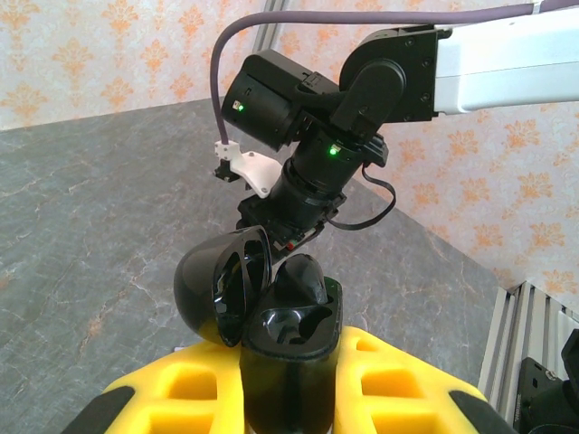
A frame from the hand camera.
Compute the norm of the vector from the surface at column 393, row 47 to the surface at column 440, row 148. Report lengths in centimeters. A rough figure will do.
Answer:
51 cm.
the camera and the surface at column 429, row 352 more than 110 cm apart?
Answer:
Nope.
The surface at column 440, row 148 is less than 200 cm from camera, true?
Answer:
Yep.
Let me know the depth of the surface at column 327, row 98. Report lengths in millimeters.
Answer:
269 mm.
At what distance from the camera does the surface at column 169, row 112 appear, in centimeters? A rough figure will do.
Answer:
69 cm.
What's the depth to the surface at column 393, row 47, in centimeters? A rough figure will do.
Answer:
23 cm.
